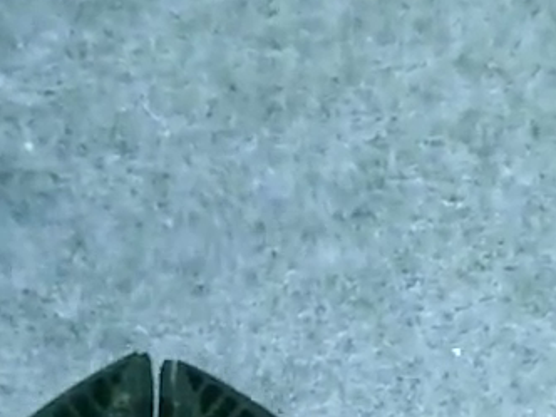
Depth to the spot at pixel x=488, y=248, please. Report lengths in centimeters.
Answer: 16.1
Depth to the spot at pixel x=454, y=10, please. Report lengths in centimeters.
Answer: 15.5
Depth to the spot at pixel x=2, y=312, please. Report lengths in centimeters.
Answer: 14.3
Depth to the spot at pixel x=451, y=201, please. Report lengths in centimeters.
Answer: 15.8
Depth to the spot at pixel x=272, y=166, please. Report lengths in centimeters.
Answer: 15.0
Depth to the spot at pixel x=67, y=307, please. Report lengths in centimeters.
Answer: 14.6
